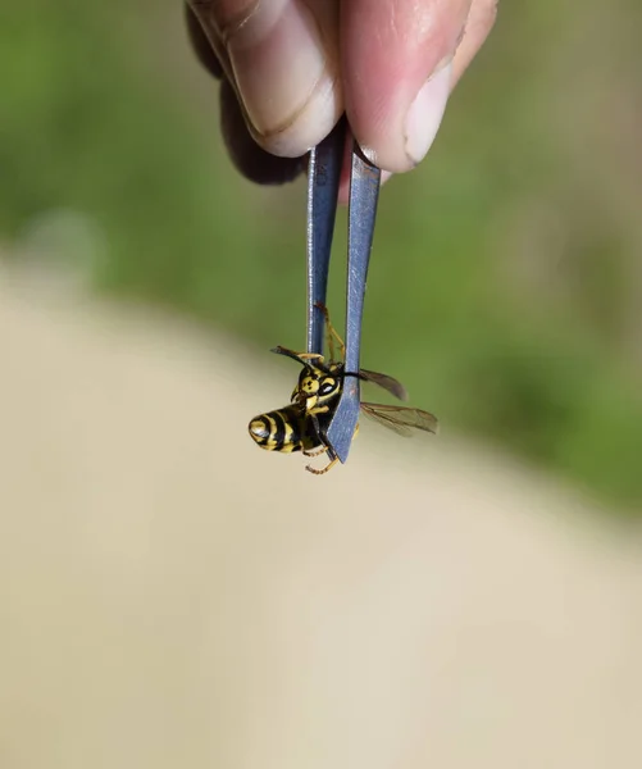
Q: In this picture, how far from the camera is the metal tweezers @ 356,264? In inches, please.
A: About 6.1 inches.
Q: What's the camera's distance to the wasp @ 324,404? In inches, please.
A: About 6.2 inches.
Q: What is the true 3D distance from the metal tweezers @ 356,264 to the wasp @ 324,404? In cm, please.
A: About 1.6 centimetres.
